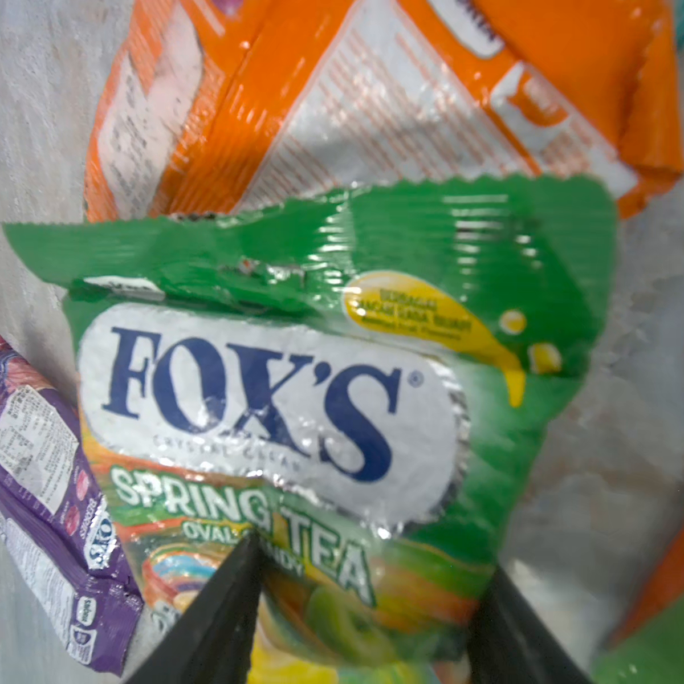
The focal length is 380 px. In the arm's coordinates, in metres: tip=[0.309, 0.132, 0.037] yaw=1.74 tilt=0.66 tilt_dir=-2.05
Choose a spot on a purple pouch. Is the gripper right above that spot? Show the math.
Purple pouch: at (30, 454)
Spot straight below the gripper: (367, 561)
Offset right in the picture ≈ -0.230 m
Offset up in the picture ≈ -0.023 m, after correcting for the viewing angle (in raw pixels, the point is above the landing spot)
Picture right, in the arm's axes = (cos(yaw), sin(yaw)) = (cos(1.74), sin(1.74)) = (-0.168, 0.986)
Picture up, in the arm's axes = (-sin(yaw), cos(yaw)) = (-0.986, -0.168)
Move = offset right * picture right + offset up * picture up = -0.230 * (-0.168, 0.986) + (-0.023) * (-0.986, -0.168) = (0.061, -0.223) m
New position = tip + move = (0.309, 0.132) + (0.061, -0.223) = (0.370, -0.091) m
Length of the move = sqrt(0.061^2 + (-0.223)^2) = 0.231 m
Lined up (within 0.02 m)? 0.231 >= 0.02, so no
